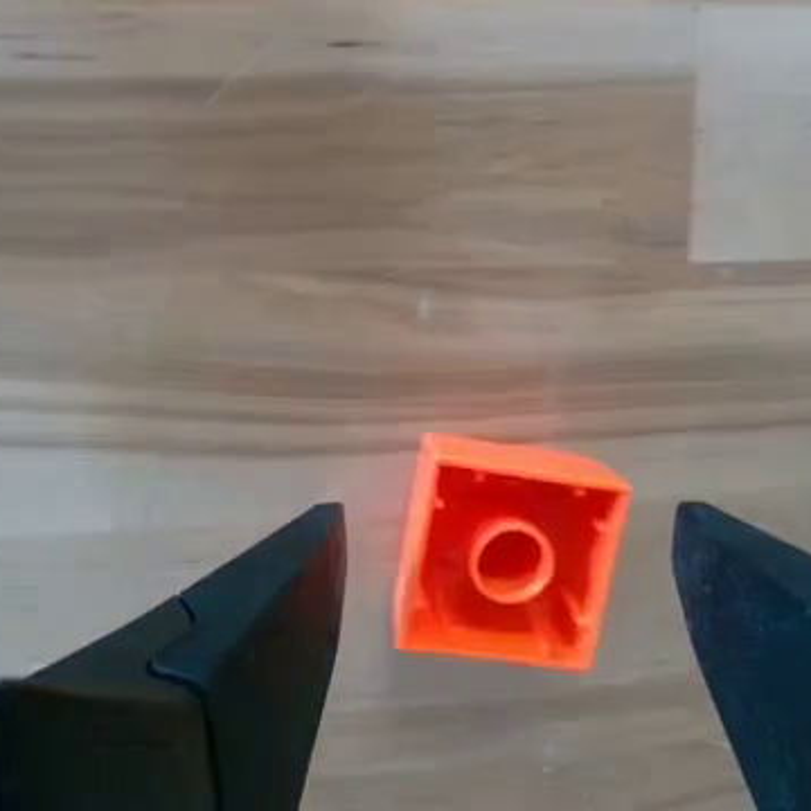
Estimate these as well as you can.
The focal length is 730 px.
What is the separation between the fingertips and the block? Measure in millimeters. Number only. 10
